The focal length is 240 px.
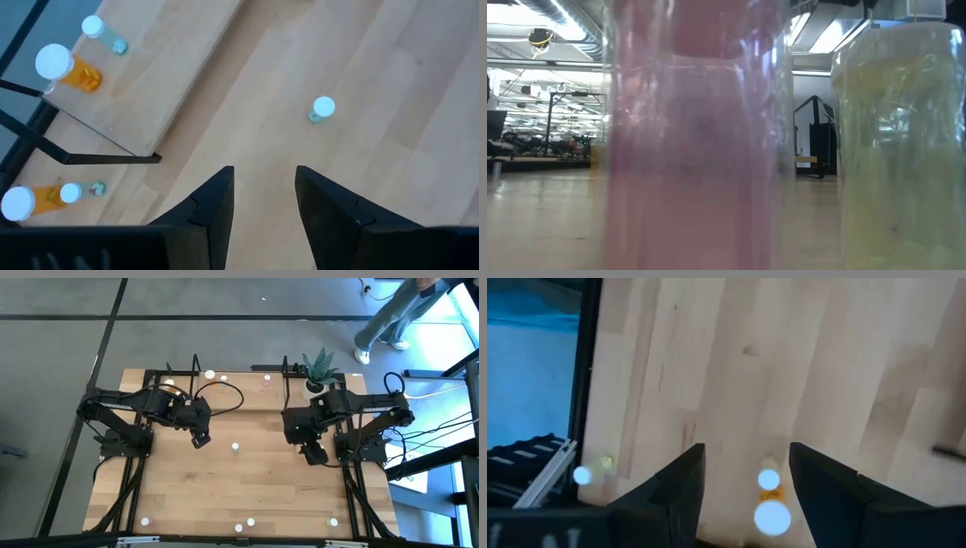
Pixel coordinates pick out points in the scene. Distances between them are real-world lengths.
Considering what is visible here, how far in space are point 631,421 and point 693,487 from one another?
347 millimetres

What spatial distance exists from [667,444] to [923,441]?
365 millimetres

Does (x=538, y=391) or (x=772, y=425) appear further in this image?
(x=538, y=391)

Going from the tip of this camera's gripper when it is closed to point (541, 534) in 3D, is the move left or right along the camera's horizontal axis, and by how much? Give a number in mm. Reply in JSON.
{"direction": "left", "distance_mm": 37}

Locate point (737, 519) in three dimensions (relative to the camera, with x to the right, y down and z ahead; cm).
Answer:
(1.8, 17.3, 38.1)

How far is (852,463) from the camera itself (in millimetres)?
338

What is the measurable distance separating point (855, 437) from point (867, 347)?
0.407 feet

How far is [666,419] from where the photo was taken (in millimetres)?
381

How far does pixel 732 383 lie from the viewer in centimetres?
35.4

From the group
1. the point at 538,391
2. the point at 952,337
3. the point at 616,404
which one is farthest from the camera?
the point at 538,391

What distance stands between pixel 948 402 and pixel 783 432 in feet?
0.695

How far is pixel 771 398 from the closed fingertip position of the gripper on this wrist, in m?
0.247

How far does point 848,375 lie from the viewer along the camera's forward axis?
0.325 metres

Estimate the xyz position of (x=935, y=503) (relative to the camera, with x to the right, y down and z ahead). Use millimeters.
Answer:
(285, 128, 323)

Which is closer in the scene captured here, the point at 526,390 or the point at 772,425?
the point at 772,425

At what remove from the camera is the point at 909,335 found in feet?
1.002

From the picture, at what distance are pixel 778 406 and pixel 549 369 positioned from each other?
138.5 centimetres

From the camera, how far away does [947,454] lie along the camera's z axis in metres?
0.311

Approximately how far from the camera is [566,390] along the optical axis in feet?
4.167

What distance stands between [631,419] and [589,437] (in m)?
0.088

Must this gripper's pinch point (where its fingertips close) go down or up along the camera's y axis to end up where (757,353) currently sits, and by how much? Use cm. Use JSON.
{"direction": "up", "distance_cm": 9.8}

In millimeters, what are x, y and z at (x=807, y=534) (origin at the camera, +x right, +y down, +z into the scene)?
(124, 189, 363)

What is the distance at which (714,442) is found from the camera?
1.216 ft

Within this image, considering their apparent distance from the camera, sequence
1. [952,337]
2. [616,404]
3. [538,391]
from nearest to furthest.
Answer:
[952,337] → [616,404] → [538,391]

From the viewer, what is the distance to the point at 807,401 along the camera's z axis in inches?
13.33

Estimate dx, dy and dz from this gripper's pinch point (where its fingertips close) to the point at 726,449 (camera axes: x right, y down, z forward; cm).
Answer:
(-1.0, 4.3, 26.0)

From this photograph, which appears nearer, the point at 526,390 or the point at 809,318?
the point at 809,318
